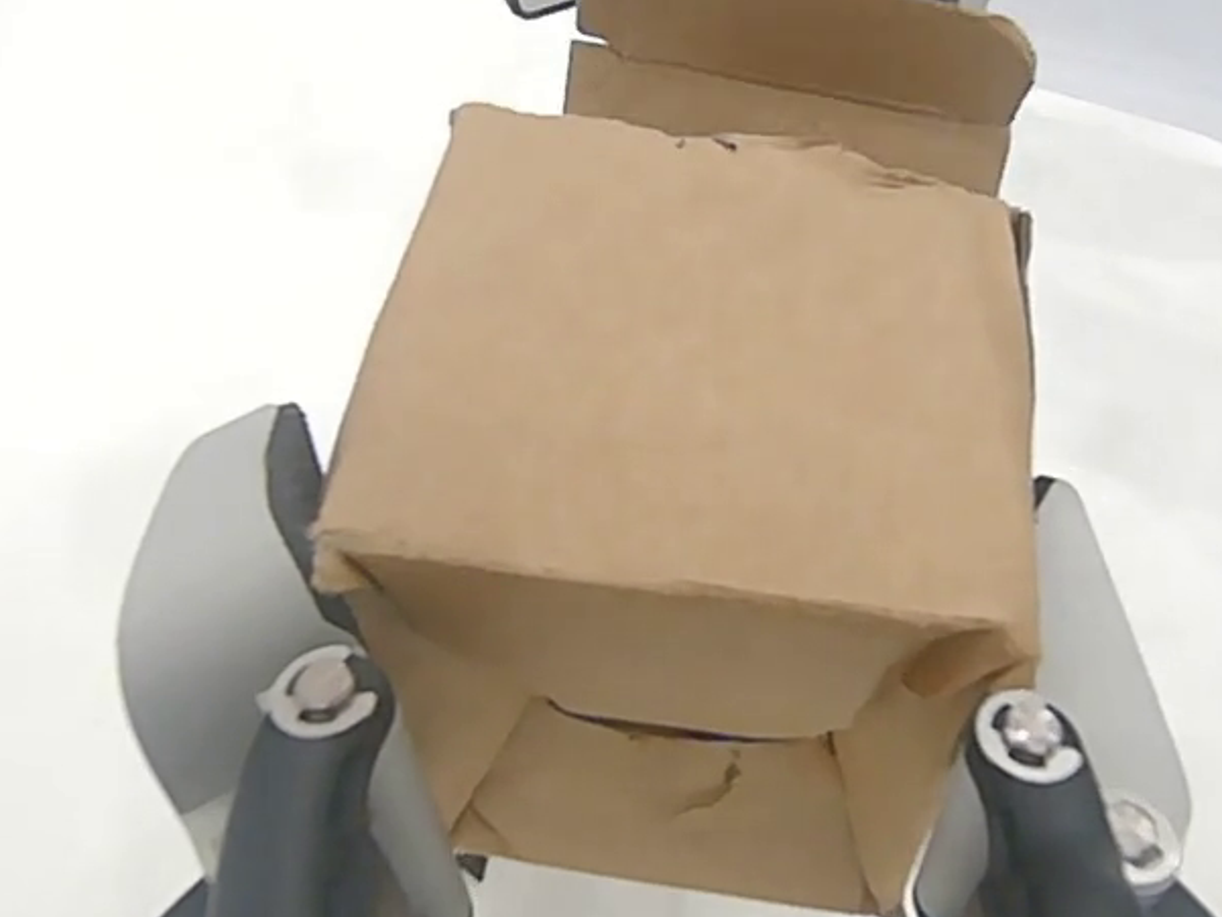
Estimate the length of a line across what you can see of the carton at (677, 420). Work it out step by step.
Real size ≈ 7.0 cm
Opposite edges: (363, 366), (1030, 481)
Size in pixels = sqrt((1030 - 363)^2 + (481 - 366)^2) = 677 px
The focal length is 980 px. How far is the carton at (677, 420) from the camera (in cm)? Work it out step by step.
Depth = focal length * real size / size in pixels = 980 * 7.0 / 677 = 10.1 cm
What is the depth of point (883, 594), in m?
0.091
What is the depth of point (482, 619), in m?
0.102
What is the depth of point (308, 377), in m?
0.288
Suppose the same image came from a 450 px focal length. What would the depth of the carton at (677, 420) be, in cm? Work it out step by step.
Depth = focal length * real size / size in pixels = 450 * 7.0 / 677 = 4.7 cm
